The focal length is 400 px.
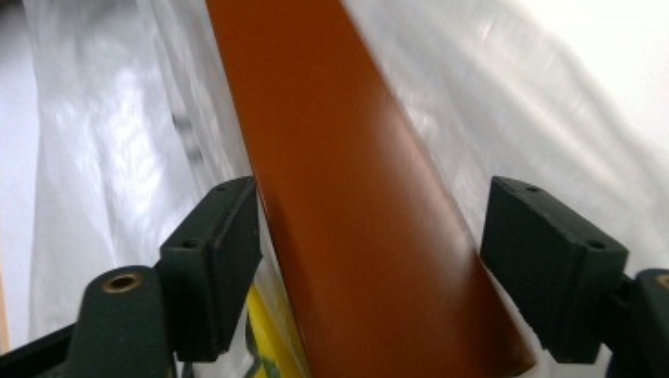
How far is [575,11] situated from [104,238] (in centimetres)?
26.3

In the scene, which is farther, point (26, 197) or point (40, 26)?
point (40, 26)

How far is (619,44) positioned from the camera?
20.2 centimetres

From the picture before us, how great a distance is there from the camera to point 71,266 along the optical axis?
0.164 metres

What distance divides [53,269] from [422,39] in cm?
20.4

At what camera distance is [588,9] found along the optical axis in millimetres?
215

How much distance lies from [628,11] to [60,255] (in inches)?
12.07

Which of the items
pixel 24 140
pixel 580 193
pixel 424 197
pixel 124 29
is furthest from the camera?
pixel 124 29

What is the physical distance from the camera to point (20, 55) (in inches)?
8.72

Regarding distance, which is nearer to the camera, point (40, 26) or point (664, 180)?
point (664, 180)

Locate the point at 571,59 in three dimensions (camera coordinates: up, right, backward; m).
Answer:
(0.066, 0.121, -0.199)

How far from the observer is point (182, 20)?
0.712 ft

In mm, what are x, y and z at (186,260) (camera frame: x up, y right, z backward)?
(-12, -25, -68)

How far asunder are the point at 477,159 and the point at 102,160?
172 millimetres

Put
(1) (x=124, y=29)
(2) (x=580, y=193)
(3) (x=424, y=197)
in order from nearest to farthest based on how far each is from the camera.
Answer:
(3) (x=424, y=197) < (2) (x=580, y=193) < (1) (x=124, y=29)

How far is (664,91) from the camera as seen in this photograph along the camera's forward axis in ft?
0.614

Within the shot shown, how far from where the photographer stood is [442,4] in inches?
8.67

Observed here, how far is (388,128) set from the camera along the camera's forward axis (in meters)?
0.136

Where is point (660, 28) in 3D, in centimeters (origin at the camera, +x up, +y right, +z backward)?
(8.5, 17.3, -20.6)

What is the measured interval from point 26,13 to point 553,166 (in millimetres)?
297

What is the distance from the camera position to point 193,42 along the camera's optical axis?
209mm

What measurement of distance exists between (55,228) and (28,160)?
0.043 metres

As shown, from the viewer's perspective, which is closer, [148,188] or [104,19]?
[148,188]
